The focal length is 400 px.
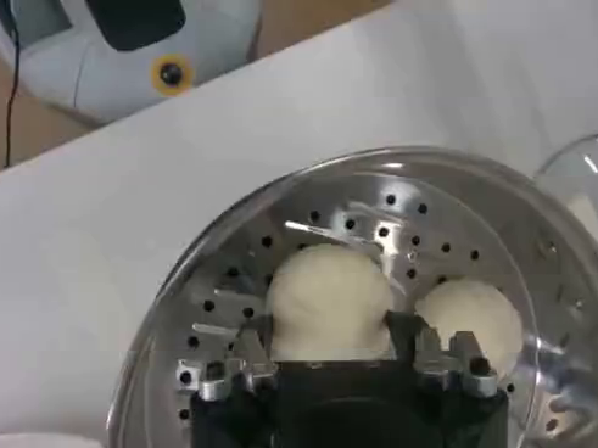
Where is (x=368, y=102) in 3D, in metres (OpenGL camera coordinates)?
(0.076, 0.132, -0.432)

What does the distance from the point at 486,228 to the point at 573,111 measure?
32.6 cm

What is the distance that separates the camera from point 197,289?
241mm

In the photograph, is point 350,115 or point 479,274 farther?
point 350,115

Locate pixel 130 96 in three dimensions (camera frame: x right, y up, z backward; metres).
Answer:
(-0.371, 0.281, -0.892)

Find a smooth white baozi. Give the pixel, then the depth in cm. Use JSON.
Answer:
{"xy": [328, 302], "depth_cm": 19.8}

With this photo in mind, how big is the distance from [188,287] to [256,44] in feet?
2.827

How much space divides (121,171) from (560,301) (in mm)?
380

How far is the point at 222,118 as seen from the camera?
1.315 feet

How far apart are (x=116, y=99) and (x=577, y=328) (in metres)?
0.935

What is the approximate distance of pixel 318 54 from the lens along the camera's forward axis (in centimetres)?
42.3

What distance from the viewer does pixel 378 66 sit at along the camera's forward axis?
436 millimetres

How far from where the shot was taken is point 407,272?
0.905 feet

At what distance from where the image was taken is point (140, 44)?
0.869 m

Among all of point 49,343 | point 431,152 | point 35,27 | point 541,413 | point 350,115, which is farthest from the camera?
point 35,27

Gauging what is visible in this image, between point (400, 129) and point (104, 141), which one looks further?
point (400, 129)

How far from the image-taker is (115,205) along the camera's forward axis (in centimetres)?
37.9

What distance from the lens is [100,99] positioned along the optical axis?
2.896 feet
